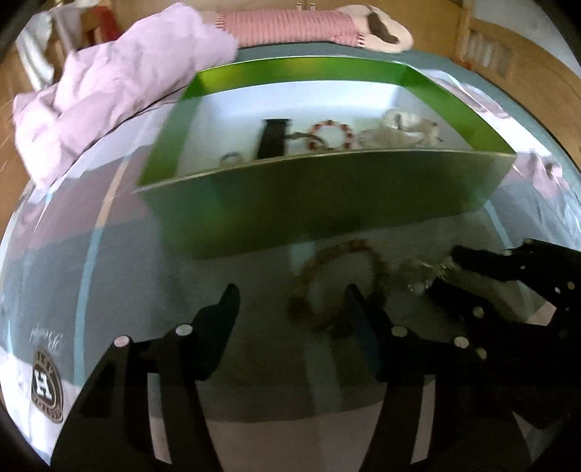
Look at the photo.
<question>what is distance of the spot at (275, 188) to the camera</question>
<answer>9.9 centimeters</answer>
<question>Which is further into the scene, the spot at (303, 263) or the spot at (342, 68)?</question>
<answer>the spot at (342, 68)</answer>
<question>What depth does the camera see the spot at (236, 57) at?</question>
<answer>48.2 centimeters</answer>
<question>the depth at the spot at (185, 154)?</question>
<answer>15.4 centimeters</answer>
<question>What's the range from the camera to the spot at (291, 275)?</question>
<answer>13.5 centimeters</answer>
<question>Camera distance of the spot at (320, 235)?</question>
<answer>14.3 centimeters</answer>
